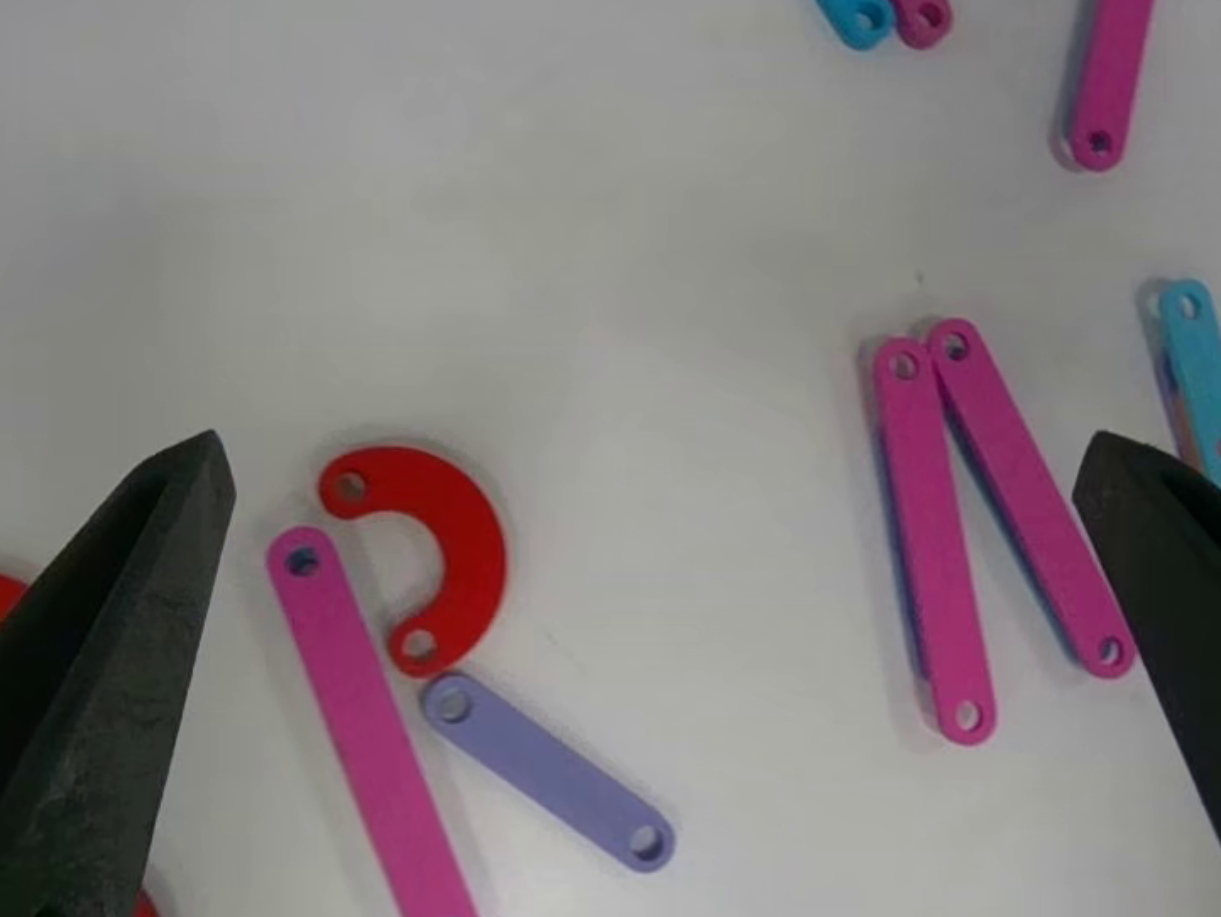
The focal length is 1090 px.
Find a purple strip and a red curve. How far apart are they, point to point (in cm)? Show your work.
Purple strip: at (550, 768), depth ≈ 31.9 cm
Red curve: at (474, 555), depth ≈ 32.0 cm
Gap in the image plane ≈ 6.6 cm
Depth gap = 32.0 − 31.9 = 0.1 cm
Straight-line distance = √(gap in the image plane² + depth gap²) = √(6.6² + 0.1²) = 6.6 cm
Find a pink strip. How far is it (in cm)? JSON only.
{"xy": [372, 748], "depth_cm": 30.6}
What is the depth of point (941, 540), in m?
0.346
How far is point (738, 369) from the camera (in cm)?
34.9
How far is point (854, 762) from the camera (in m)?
0.344
